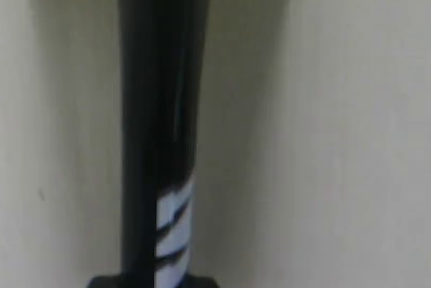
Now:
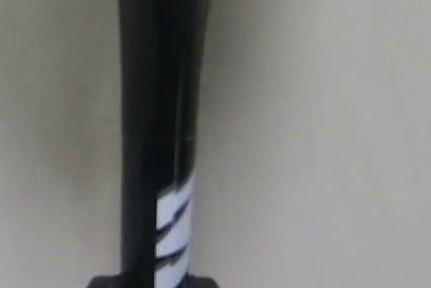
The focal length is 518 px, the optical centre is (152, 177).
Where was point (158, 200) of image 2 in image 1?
moved
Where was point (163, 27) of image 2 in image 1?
moved
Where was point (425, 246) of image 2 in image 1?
out of view
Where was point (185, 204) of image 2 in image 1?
moved
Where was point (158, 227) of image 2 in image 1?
moved
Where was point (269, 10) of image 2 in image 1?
out of view
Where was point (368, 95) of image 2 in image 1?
out of view
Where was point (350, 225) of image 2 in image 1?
out of view
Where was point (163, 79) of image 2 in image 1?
moved
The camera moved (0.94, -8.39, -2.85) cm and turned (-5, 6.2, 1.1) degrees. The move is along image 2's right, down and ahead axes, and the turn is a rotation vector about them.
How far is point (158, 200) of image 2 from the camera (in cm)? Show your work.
Match in image 1: it moved, so can't triangulate
Depth by eye ≈ 9.0 cm
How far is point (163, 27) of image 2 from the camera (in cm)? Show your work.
Match in image 1: it moved, so can't triangulate
Depth by eye ≈ 8.0 cm
